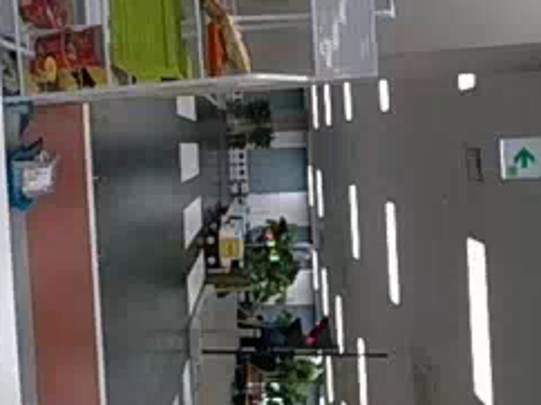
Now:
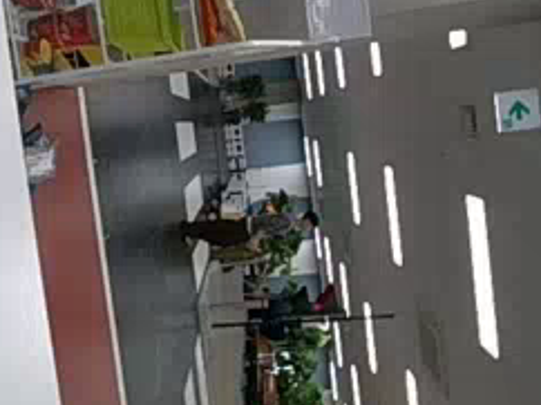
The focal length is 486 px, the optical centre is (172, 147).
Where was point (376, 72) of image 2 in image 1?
[384, 108]
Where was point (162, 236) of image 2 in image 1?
[157, 256]
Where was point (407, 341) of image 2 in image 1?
[400, 383]
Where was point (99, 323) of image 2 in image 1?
[86, 343]
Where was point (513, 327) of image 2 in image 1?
[507, 378]
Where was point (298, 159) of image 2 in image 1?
[300, 188]
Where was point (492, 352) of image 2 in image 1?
[487, 402]
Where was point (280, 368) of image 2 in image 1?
[269, 399]
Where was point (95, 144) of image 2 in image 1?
[96, 161]
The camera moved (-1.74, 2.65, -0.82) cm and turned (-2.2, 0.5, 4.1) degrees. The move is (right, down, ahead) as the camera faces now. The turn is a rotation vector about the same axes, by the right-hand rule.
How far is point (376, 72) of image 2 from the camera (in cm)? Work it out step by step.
Same point in image 1: (384, 108)
Lens distortion: small
With the camera's turn undone = (384, 108) rotated by (2.2, -0.5, -4.1) degrees = (376, 74)
Shift in y = 74 - 72 = 2 px, too small to triangulate
Estimated depth ≈ 618.8 cm
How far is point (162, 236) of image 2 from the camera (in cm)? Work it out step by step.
Same point in image 1: (157, 256)
Lens distortion: small
With the camera's turn undone = (157, 256) rotated by (2.2, -0.5, -4.1) degrees = (160, 238)
Shift in x = 160 - 162 = -2 px, too small to triangulate
Estimated depth ≈ 508.2 cm
